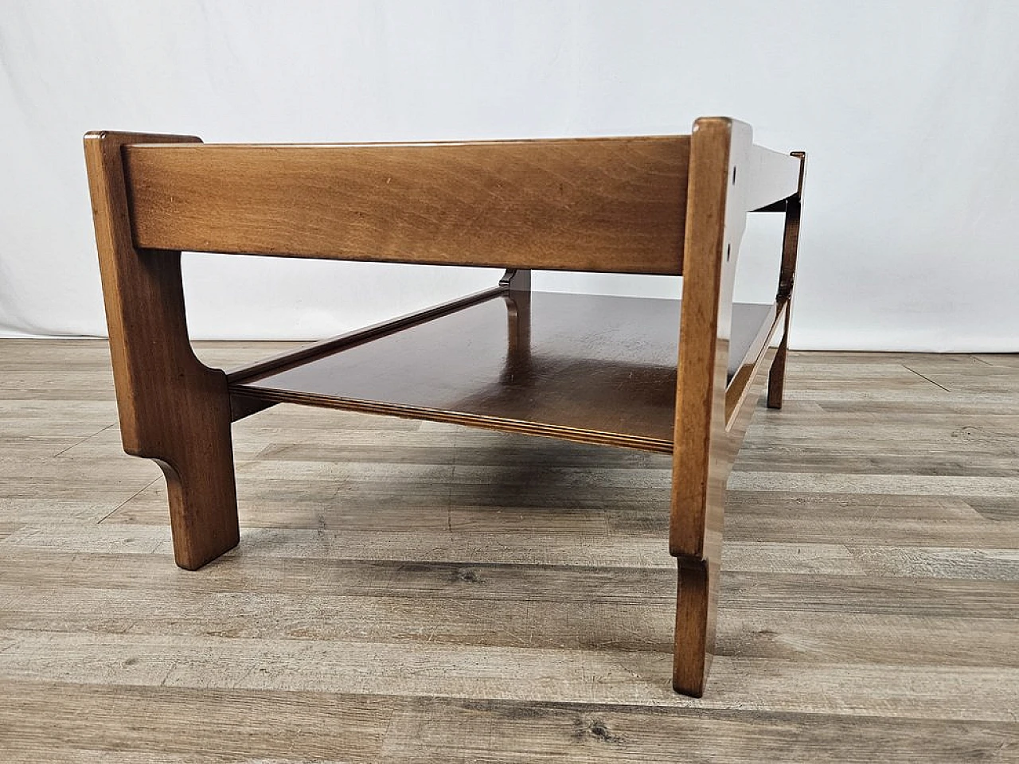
Prompt: Can you estimate how wide the tapered wooden leg @ 161,368 actually is (millimetres)? Digits only.
Response: 109

Prompt: Can you tell how far the tapered wooden leg @ 161,368 is from the camera (millimetres)? Digits only.
Response: 1172

Prompt: Next, the distance between the lower shelf @ 520,369 and the tapered wooden leg @ 161,368. Report lengths in millimetres. Digits only.
Response: 410

Prompt: Along its longest axis, how long is the wood plank @ 422,200 (millimetres)? Digits only.
Response: 467

